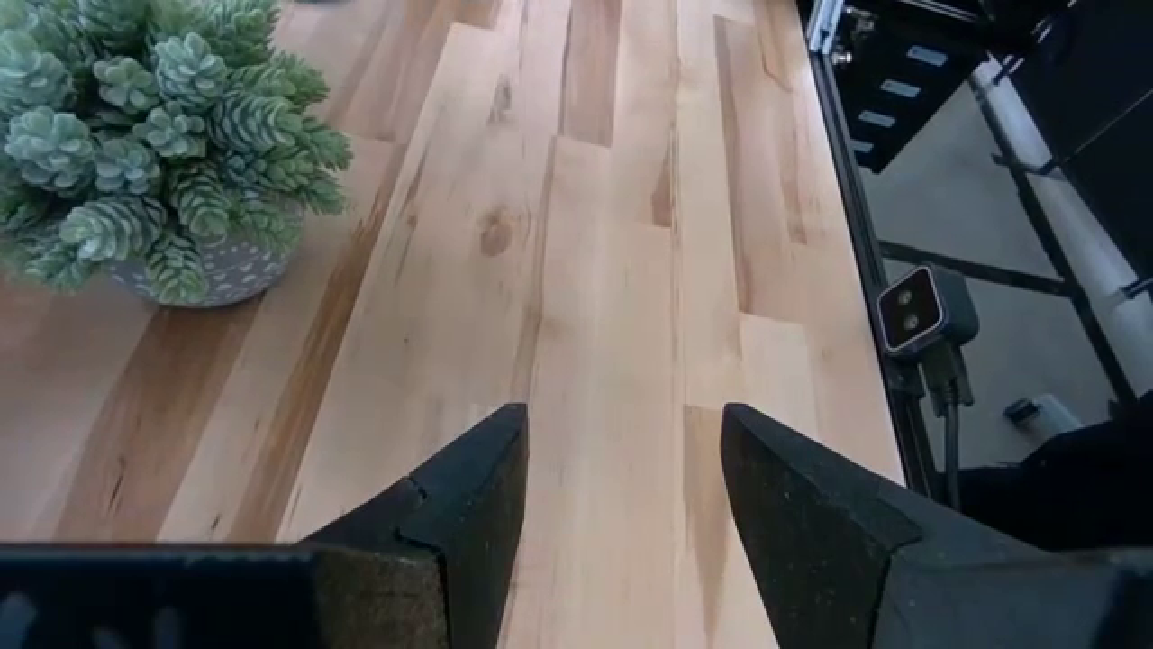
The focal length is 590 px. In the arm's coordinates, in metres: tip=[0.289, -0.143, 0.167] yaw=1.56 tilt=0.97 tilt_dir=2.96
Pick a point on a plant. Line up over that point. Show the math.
Plant: pixel (166, 152)
Where the gripper would land: (510, 596)
Gap right in the image ≈ -0.140 m
Gap up in the image ≈ 0.115 m
Image right, in the arm's axes = (cos(yaw), sin(yaw)) = (cos(1.56), sin(1.56)) = (0.011, 1.000)
Image up, in the arm's axes = (-sin(yaw), cos(yaw)) = (-1.000, 0.011)
Move = gap right · image right + gap up · image up = -0.140 · (0.011, 1.000) + 0.115 · (-1.000, 0.011) = (-0.117, -0.139) m
New position = tip + move = (0.289, -0.143) + (-0.117, -0.139) = (0.172, -0.282) m
Distance to move = √((-0.117)² + (-0.139)²) = 0.182 m
Lined up before moving (within 0.02 m)? 0.182 ≥ 0.02, so no
